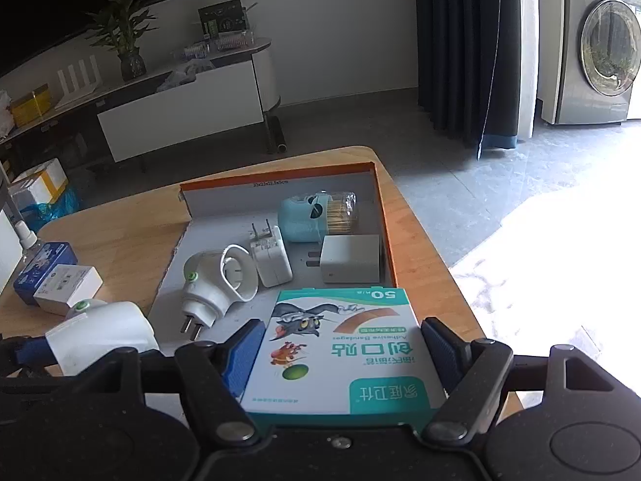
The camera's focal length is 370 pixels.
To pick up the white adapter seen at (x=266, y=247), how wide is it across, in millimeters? That'd be about 27 millimeters.
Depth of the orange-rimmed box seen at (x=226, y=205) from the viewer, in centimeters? The camera is 40.1 centimeters from the orange-rimmed box seen at (x=226, y=205).
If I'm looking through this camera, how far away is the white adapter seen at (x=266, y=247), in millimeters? Approximately 292 millimeters.
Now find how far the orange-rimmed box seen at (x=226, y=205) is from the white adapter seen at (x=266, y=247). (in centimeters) I'd say 13.7 centimeters.
